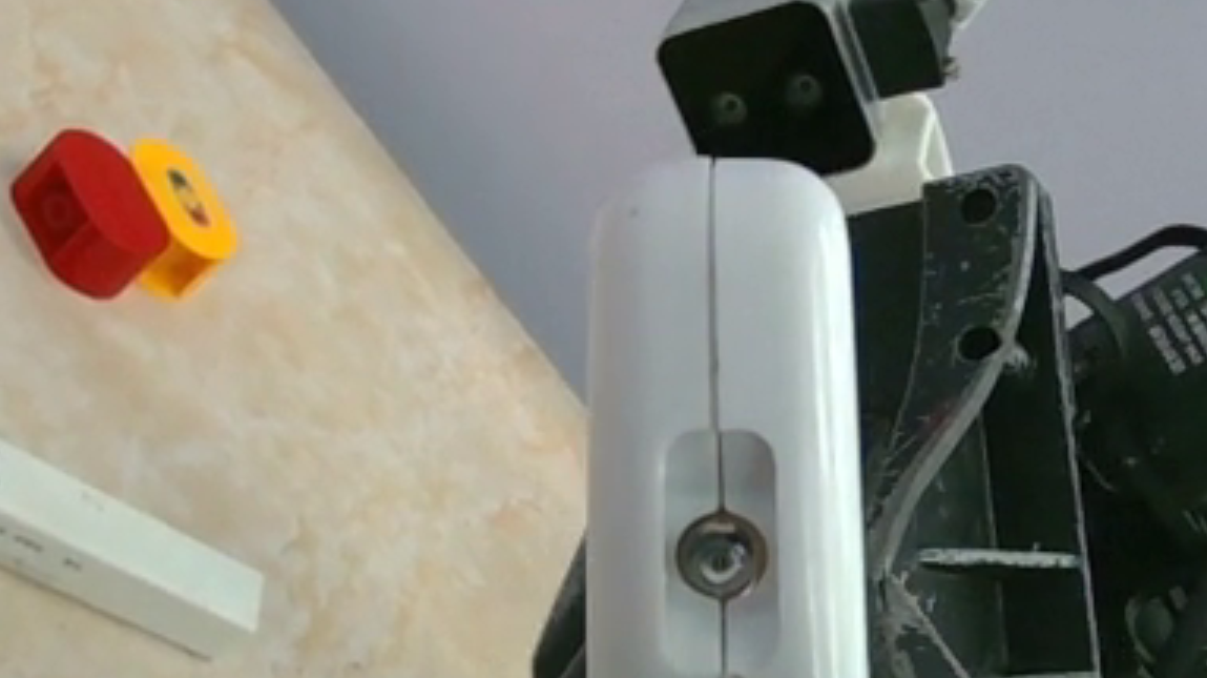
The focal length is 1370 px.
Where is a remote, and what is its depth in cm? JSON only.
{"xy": [729, 594], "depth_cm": 8.8}
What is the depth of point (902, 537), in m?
0.224
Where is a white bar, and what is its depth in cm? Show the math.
Position in the image: (23, 512)
Opposite edges: (10, 568), (57, 468)
Size in pixels = sqrt((57 - 10)^2 + (568 - 468)^2) = 110 px
True size ≈ 3.6 cm
Distance = focal length * true size / size in pixels = 1370 * 3.6 / 110 = 44.8 cm
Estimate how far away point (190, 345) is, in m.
0.587
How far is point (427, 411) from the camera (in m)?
0.704
